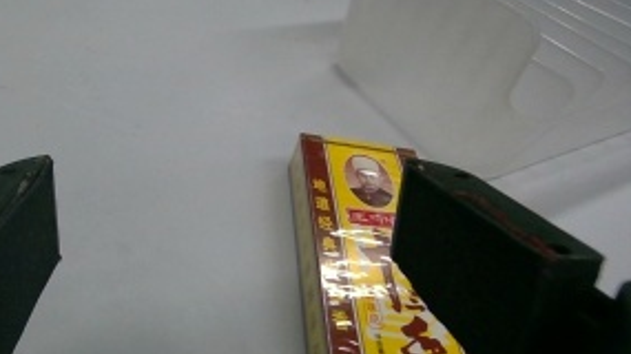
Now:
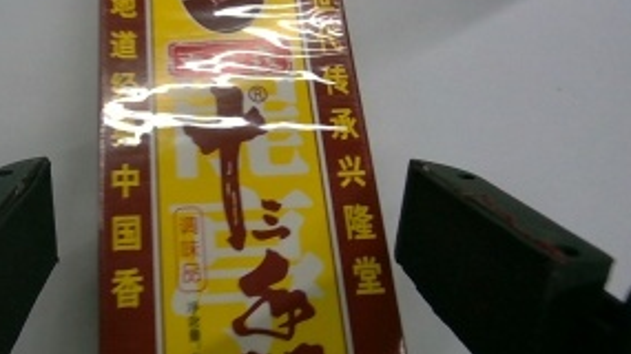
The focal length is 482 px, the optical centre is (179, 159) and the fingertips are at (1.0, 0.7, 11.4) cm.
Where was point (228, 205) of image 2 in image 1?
[389, 289]
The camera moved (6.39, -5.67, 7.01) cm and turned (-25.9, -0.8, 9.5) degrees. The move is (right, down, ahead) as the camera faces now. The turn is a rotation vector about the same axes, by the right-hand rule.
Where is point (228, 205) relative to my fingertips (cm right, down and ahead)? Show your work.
Match in image 1: (389, 289)
Lens distortion: small
Without the rotation = (389, 289) rotated by (25.9, 0.8, -9.5) degrees = (397, 31)
Parallax in y = 31 − 205 = -174 px
Pixels from centre = 31 − 159 = -128 px
Depth = (focal length × move down − pixels from centre × move ahead) / parallax = (482 × (-5.67) − (-128) × 7.01) / (-174) = (-2732.94 − (-897.28)) / (-174) = -1835.66 / (-174) = 10.5 cm
Right of the camera = (x − centre x) × depth / focal length = (228 − 179) × 10.5 / 482 = 1.1 cm
Down from the camera = (y − centre y) × depth / focal length = (205 − 159) × 10.5 / 482 = 1.0 cm
From the fingertips = (right, down, depth) − fingertips = (1.1, 1.0, 10.5) − (1.0, 0.7, 11.4) = (0.1, 0.3, -0.9) cm
Would closing now pinch that exact spot? yes
